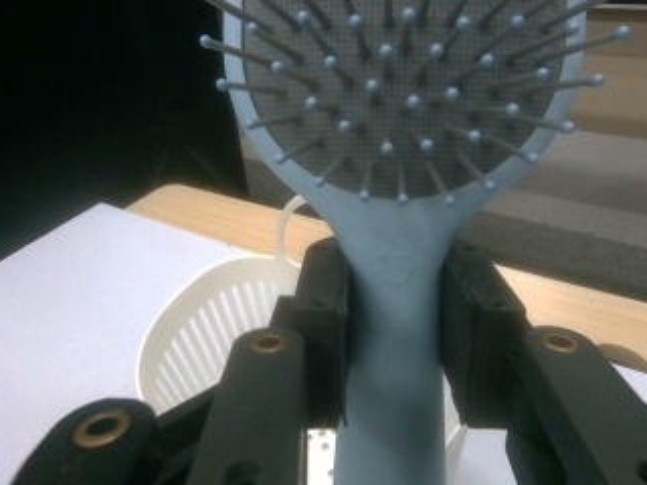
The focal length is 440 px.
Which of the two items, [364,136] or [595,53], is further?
[595,53]

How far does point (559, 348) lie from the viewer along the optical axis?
2.60 inches

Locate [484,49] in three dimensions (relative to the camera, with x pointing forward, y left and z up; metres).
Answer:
(0.074, -0.028, 0.033)

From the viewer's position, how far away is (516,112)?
0.243ft

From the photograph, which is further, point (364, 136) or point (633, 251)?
point (633, 251)

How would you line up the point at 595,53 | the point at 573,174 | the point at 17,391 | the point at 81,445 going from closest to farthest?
the point at 81,445, the point at 17,391, the point at 595,53, the point at 573,174

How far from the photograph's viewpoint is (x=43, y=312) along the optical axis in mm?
393

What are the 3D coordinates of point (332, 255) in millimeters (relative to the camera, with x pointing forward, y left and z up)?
(94, -2, -3)

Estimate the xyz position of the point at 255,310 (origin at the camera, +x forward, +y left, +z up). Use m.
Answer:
(0.279, 0.042, -0.042)

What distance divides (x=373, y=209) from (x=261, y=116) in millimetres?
28

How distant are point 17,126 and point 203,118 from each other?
55.1cm

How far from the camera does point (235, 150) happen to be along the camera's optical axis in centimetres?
158.1

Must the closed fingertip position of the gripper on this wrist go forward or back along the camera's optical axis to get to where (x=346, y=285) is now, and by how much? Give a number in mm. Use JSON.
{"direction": "back", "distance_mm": 27}

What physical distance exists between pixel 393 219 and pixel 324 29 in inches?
1.44

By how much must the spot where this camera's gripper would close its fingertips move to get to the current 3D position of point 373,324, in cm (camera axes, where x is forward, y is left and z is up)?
(-2.2, 0.6, -1.0)

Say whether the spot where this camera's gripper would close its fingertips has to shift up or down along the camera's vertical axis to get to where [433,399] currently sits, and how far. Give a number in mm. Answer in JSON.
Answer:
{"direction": "down", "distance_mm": 27}

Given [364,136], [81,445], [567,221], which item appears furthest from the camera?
[567,221]

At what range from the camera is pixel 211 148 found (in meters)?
1.551

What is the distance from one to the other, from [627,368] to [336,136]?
341mm

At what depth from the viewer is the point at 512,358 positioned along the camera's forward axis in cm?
7.2

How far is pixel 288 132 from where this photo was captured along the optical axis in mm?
85

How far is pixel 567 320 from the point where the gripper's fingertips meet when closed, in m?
0.315

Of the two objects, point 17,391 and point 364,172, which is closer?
point 364,172

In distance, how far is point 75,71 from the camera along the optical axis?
1.143 metres

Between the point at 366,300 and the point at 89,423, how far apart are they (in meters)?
0.051

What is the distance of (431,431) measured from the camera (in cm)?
9.3

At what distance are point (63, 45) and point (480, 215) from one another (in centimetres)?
138.7
